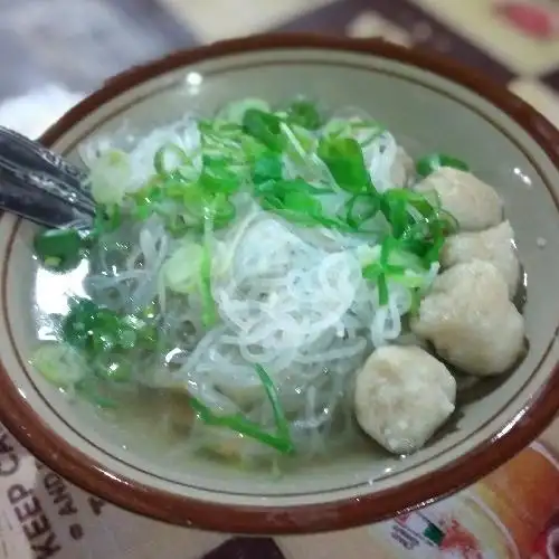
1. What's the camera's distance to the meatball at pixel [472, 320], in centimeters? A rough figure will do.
about 40 cm
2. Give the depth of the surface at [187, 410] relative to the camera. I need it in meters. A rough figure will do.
about 0.42 m
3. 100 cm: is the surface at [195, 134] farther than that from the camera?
no
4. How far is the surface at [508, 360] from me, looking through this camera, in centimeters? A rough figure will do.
about 40 cm
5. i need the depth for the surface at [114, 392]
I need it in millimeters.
about 421 mm
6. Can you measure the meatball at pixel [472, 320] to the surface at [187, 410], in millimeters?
about 98 mm
